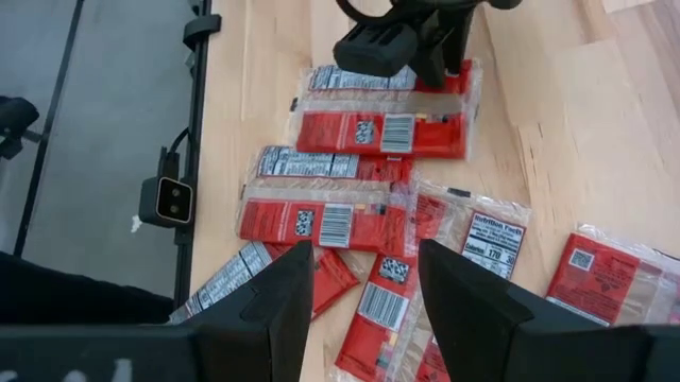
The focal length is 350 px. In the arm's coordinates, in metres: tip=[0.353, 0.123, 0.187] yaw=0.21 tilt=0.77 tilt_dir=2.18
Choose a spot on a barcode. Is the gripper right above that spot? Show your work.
Barcode: pixel (336, 221)
Going straight down, the gripper lands at: (431, 290)
Offset right in the picture ≈ -0.074 m
Offset up in the picture ≈ 0.059 m
Picture right, in the arm's axes = (cos(yaw), sin(yaw)) = (cos(0.21), sin(0.21)) = (0.978, 0.208)
Picture up, in the arm's axes = (-sin(yaw), cos(yaw)) = (-0.208, 0.978)
Move = offset right · picture right + offset up · picture up = -0.074 · (0.978, 0.208) + 0.059 · (-0.208, 0.978) = (-0.085, 0.042) m
Target = tip + move = (0.353, 0.123) + (-0.085, 0.042) = (0.268, 0.165) m
Length of the move = √((-0.085)² + 0.042²) = 0.095 m
Lined up (within 0.02 m)? 0.095 ≥ 0.02, so no
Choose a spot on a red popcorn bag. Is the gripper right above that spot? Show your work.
Red popcorn bag: pixel (614, 279)
Going straight down, the gripper lands at: (431, 290)
Offset right in the picture ≈ 0.126 m
Offset up in the picture ≈ 0.005 m
Picture right, in the arm's axes = (cos(yaw), sin(yaw)) = (cos(0.21), sin(0.21)) = (0.978, 0.208)
Picture up, in the arm's axes = (-sin(yaw), cos(yaw)) = (-0.208, 0.978)
Move = offset right · picture right + offset up · picture up = 0.126 · (0.978, 0.208) + 0.005 · (-0.208, 0.978) = (0.122, 0.031) m
Target = tip + move = (0.353, 0.123) + (0.122, 0.031) = (0.475, 0.154) m
Length of the move = √(0.122² + 0.031²) = 0.126 m
Lined up (within 0.02 m)? 0.126 ≥ 0.02, so no
